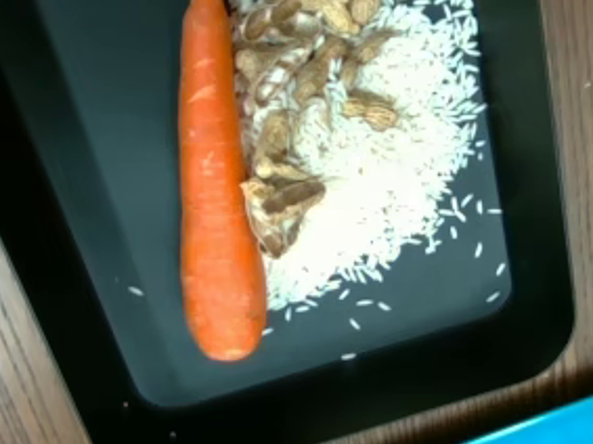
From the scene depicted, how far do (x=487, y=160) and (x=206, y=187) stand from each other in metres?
0.11

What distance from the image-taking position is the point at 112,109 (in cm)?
25.5

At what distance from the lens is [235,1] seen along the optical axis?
0.24 metres

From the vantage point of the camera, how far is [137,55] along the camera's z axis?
9.88 inches

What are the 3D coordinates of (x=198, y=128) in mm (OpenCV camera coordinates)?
(-32, -31, 238)

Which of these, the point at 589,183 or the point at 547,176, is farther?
the point at 589,183

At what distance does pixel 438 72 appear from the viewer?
10.14 inches

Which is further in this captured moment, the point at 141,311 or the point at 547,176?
the point at 141,311

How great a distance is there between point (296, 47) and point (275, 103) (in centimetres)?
2.0

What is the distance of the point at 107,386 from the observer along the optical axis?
272 mm

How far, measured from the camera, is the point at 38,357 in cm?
28.1

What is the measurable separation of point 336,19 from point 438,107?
0.173 feet

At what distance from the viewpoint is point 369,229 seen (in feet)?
0.89

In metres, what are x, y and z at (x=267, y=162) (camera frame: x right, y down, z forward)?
(-0.009, -0.020, 0.242)

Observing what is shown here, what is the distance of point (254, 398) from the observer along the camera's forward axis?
0.29 metres

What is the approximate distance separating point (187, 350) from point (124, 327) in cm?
2.7

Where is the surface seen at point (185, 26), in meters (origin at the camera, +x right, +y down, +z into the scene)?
(-0.036, -0.065, 0.239)

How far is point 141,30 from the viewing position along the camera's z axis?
0.25 meters

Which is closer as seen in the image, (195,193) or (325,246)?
(195,193)

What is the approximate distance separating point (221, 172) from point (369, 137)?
0.180ft
